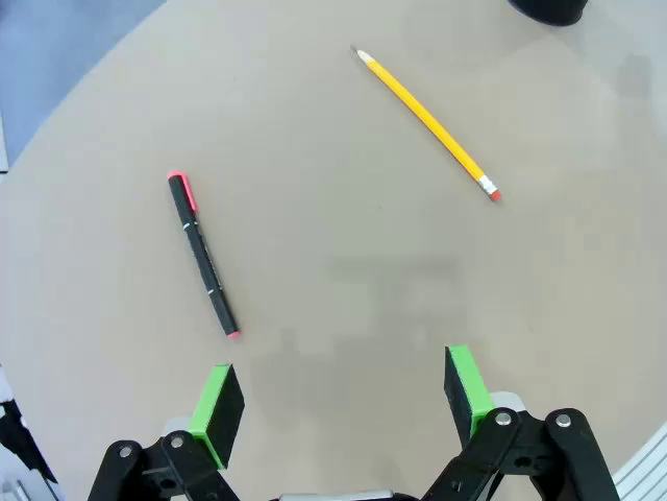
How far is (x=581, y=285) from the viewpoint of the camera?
0.223 m

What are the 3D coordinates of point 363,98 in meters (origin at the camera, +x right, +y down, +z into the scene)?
(0.020, -0.117, 0.262)

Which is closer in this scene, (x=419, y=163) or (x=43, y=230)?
(x=419, y=163)

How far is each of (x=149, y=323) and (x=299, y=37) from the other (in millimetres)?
262

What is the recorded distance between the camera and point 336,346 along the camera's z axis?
0.812ft

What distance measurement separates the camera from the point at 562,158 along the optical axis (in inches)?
9.19

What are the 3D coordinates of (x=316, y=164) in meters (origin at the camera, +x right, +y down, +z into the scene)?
(-0.014, -0.066, 0.262)

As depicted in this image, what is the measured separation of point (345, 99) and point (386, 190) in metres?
0.077

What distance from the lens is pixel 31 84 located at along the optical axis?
0.343 m

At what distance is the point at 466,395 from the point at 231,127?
9.97 inches

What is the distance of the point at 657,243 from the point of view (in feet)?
0.701

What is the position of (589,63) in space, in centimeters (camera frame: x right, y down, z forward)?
(21.2, -16.3, 23.4)

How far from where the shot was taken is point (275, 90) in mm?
274

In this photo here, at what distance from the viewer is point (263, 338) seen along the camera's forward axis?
256mm

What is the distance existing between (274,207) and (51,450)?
1.165 ft

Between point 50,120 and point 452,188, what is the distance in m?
0.425

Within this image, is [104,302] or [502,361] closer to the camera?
[502,361]

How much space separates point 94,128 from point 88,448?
31.0 cm

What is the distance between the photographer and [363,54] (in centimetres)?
26.2

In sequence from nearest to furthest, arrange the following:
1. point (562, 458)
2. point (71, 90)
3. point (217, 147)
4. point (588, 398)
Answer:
point (562, 458) → point (588, 398) → point (217, 147) → point (71, 90)

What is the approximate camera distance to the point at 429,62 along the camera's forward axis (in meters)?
0.256

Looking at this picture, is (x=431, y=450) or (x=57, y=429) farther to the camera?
(x=57, y=429)

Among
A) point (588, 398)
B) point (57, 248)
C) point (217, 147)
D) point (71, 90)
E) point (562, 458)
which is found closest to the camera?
point (562, 458)
